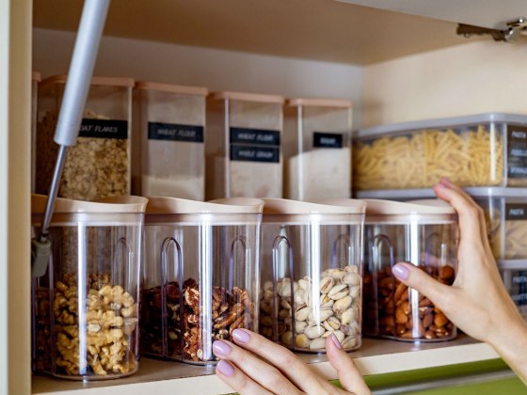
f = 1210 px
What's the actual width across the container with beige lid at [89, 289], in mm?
92 mm

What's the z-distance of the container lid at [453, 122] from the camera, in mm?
1374 mm

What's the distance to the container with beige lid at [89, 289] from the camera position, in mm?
1054 mm

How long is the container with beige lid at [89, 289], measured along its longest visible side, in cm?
15.7 cm

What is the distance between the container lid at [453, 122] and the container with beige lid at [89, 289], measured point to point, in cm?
50.7 cm

